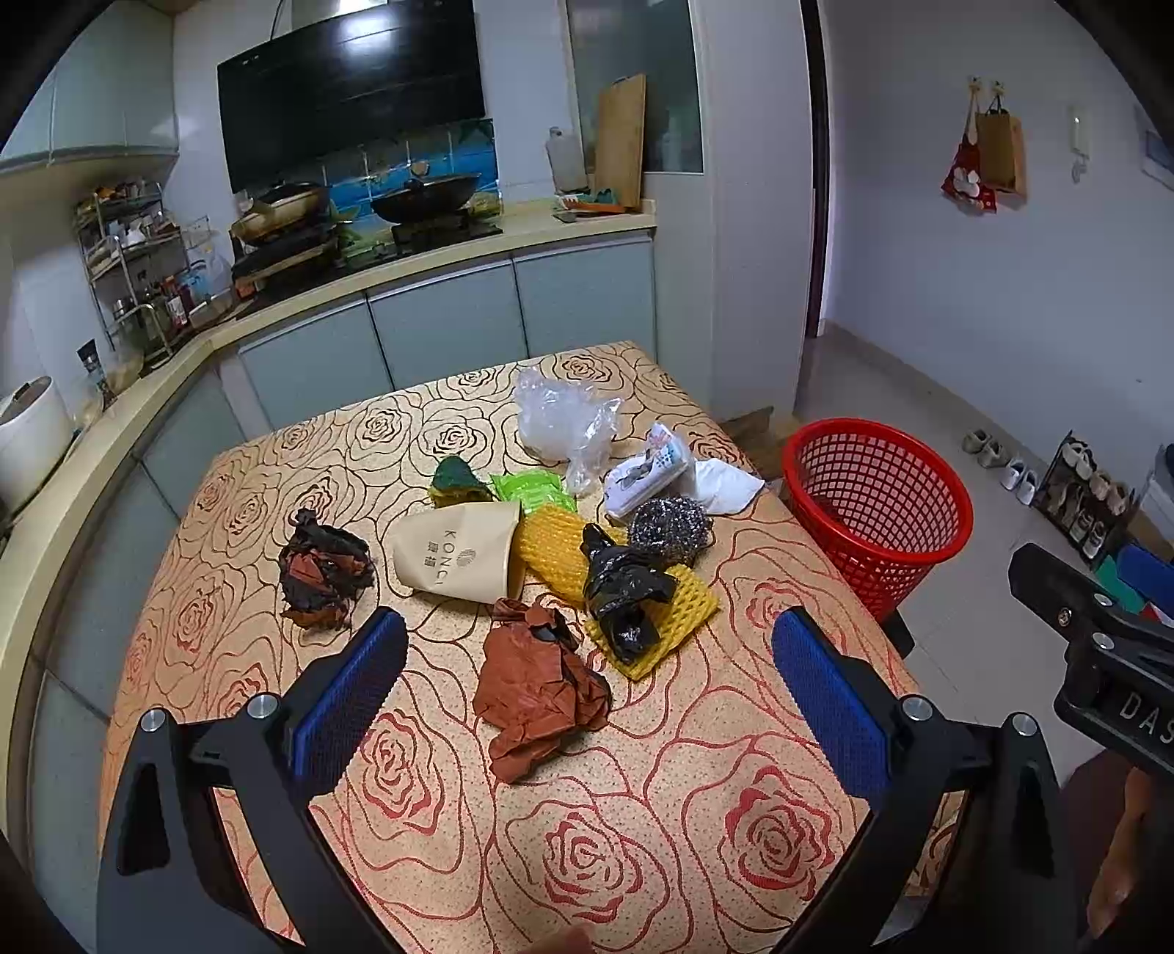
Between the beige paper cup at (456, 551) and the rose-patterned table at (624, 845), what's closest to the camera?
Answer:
The rose-patterned table.
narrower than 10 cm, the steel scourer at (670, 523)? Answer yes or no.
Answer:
Yes.
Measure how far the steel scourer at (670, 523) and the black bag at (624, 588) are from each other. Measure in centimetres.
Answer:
6.7 cm.
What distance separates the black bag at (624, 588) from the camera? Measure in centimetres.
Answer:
24.1 cm.
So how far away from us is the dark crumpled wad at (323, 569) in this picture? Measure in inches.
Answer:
11.3 in.
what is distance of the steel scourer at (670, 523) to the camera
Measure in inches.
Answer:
11.4 in.
